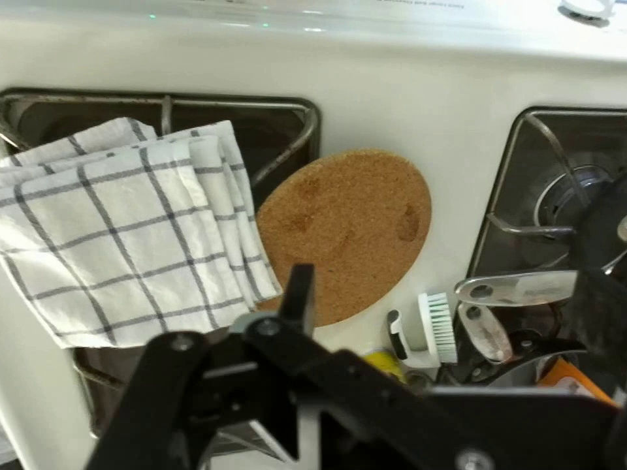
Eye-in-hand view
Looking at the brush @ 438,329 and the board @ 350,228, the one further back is the brush.
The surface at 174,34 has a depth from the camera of 0.319 m.
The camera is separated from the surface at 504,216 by 0.448 m.
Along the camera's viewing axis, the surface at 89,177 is 0.305 m out.
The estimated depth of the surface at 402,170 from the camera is 0.359 m.
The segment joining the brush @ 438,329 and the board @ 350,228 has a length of 0.199 m.
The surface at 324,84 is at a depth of 0.351 m.
